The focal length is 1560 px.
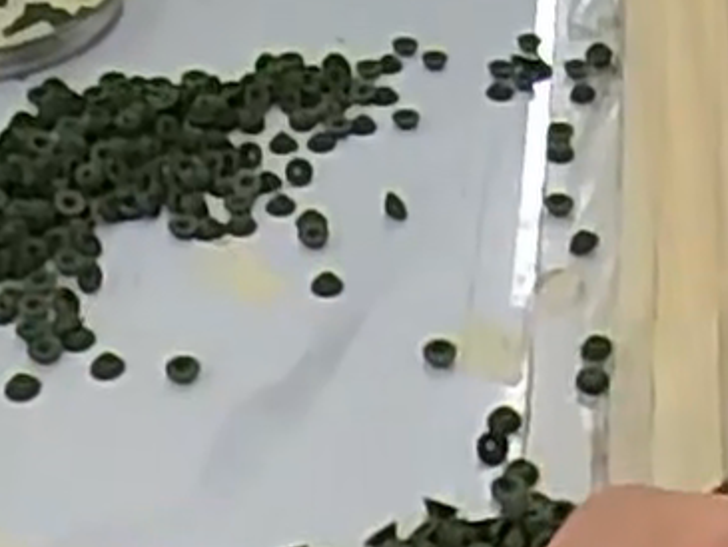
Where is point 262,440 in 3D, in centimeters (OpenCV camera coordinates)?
(-2.1, 3.5, 33.2)

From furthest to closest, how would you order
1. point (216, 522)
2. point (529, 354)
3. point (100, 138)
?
point (100, 138) > point (529, 354) > point (216, 522)

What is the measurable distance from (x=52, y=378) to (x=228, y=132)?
0.089m

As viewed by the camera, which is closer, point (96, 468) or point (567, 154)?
point (96, 468)

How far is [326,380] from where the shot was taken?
34.3 centimetres

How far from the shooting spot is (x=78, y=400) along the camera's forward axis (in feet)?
1.114

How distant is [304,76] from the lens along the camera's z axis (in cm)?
41.9

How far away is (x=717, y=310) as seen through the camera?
1.141 feet

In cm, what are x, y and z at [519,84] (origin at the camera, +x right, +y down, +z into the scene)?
(4.3, -5.2, 42.4)

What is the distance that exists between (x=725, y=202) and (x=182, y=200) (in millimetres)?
133

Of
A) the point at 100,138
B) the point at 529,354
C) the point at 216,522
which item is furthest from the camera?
the point at 100,138

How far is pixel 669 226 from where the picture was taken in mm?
369

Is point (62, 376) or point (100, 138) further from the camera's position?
point (100, 138)

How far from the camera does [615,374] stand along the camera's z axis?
33.7 centimetres

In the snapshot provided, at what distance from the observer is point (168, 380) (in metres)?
0.341

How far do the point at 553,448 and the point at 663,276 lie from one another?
0.186 feet

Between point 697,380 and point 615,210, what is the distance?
59mm

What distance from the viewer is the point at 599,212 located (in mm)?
379

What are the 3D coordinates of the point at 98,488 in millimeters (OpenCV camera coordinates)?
(-52, 42, 319)

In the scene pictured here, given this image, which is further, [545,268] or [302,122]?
[302,122]

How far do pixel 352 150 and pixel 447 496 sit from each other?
0.386ft

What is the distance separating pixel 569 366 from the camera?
0.344 meters
